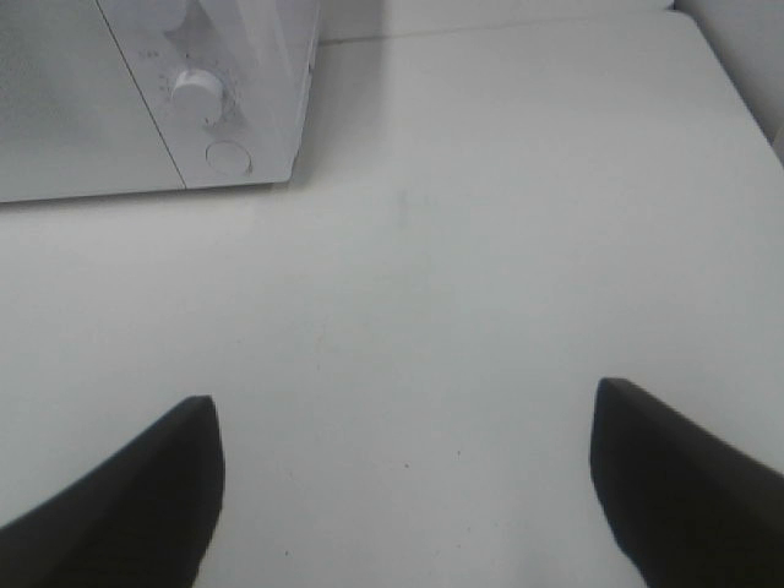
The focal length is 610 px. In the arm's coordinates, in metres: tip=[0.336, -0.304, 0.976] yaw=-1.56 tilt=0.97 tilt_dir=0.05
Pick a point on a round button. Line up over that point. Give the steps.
Round button: at (197, 94)
Spot straight below the gripper: below the image
Gap right in the image ≈ -0.144 m
Gap up in the image ≈ 0.317 m
Image right, in the arm's axes = (cos(yaw), sin(yaw)) = (cos(-1.56), sin(-1.56)) = (0.011, -1.000)
Image up, in the arm's axes = (-sin(yaw), cos(yaw)) = (1.000, 0.011)
Move = gap right · image right + gap up · image up = -0.144 · (0.011, -1.000) + 0.317 · (1.000, 0.011) = (0.315, 0.147) m
Target = tip + move = (0.336, -0.304) + (0.315, 0.147) = (0.651, -0.157) m
Distance to move = √(0.315² + 0.147²) = 0.348 m
Lined up to begin with (within 0.02 m)? 0.348 ≥ 0.02, so no
